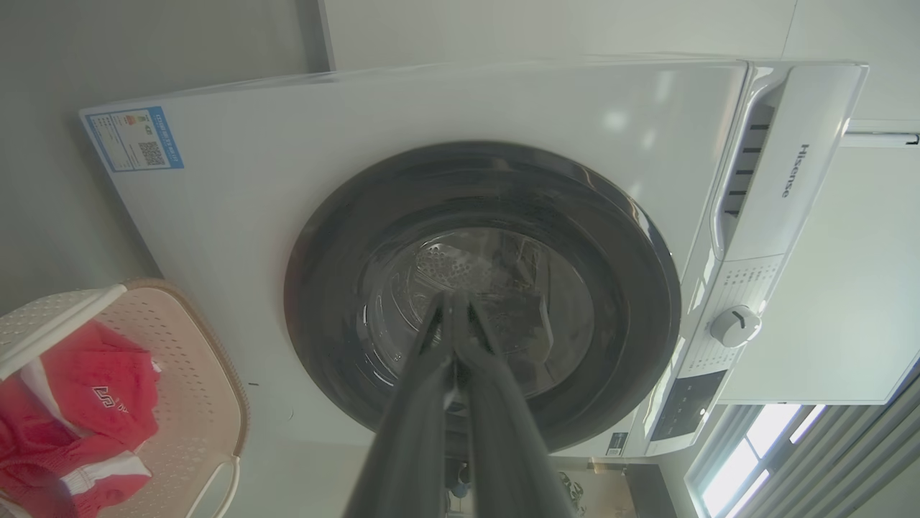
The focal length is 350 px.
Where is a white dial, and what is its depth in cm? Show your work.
Pixel: (736, 324)
Endpoints: (720, 342), (752, 310)
Apparent size = sqrt((752 - 720)^2 + (342 - 310)^2) = 45 px
Actual size: about 5.5 cm
Distance from the camera = focal length * actual size / apparent size = 350 * 5.5 / 45 = 42.8 cm
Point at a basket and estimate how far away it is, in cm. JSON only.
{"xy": [141, 306], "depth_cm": 39.0}
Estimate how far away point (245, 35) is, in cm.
69.4
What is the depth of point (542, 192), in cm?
34.3
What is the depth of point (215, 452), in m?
0.469
